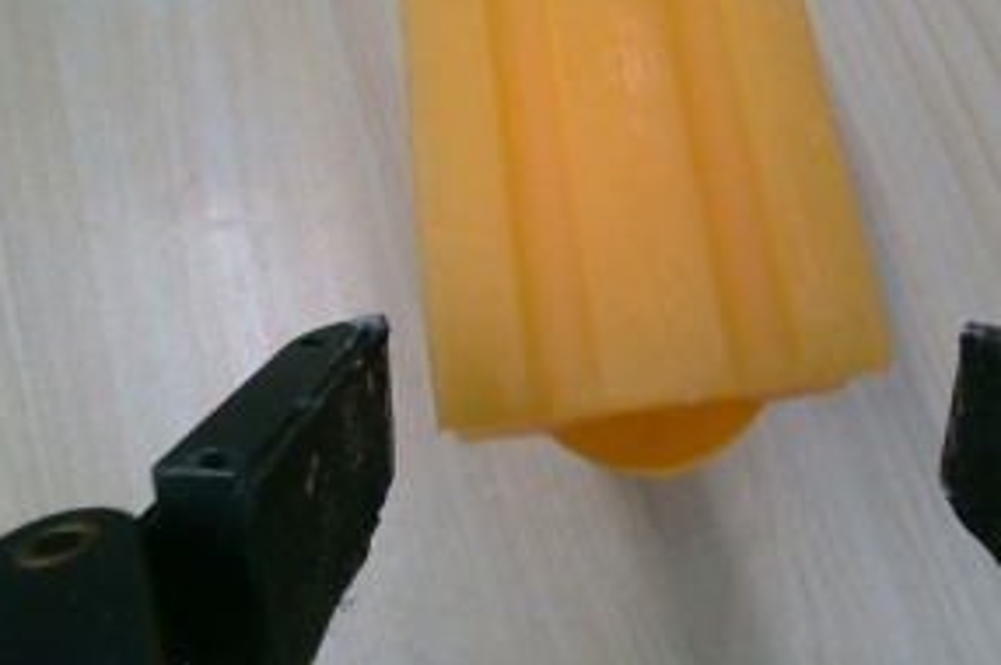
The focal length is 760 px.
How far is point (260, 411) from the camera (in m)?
0.07
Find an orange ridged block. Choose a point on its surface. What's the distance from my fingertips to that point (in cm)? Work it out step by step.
Where the fingertips would meet: pixel (654, 348), depth ≈ 11.2 cm
Orange ridged block: pixel (649, 278), depth ≈ 12.2 cm
Forward = object depth − fingertip depth = 12.2 − 11.2 = 1.0 cm
Right of the fingertips ≈ 0.0 cm
Down from the fingertips ≈ -1.1 cm
Distance = √(forward² + right² + down²) = √(1.0² + 0.0² + (-1.1)²) = 1.5 cm
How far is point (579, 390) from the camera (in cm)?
11.8
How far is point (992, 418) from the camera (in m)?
0.09
